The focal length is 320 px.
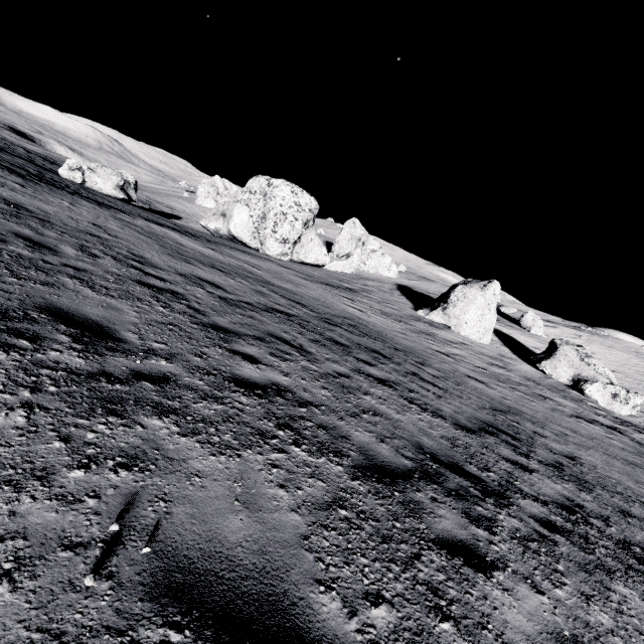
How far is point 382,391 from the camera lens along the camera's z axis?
7188 mm

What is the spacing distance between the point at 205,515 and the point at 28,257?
20.4ft

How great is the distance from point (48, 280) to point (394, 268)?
45.3 meters

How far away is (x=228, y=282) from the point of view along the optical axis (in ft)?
37.3

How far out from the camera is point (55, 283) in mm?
5262

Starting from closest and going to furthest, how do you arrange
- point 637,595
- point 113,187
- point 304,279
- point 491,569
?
point 491,569, point 637,595, point 304,279, point 113,187

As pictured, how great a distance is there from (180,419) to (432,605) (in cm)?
277

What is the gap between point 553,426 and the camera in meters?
11.5

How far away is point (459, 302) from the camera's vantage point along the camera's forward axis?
81.4 ft

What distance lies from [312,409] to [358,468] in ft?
4.11

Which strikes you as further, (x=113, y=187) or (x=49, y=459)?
(x=113, y=187)

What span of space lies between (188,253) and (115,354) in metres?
10.7

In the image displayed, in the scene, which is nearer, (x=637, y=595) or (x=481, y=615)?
(x=481, y=615)

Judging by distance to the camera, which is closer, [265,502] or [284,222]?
[265,502]

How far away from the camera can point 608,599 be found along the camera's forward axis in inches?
143

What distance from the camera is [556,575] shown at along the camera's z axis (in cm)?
362

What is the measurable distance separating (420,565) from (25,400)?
3721mm

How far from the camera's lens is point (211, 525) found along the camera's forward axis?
7.77 feet

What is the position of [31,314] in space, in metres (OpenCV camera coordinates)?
(-3.67, -0.10, 4.07)

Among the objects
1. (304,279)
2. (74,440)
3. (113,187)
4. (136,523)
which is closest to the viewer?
(136,523)

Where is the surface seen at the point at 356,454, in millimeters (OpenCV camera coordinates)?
(456, 1737, 4227)

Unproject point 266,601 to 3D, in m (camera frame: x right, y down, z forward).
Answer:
(-0.35, 1.77, 2.04)

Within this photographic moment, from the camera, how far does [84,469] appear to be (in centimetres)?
237
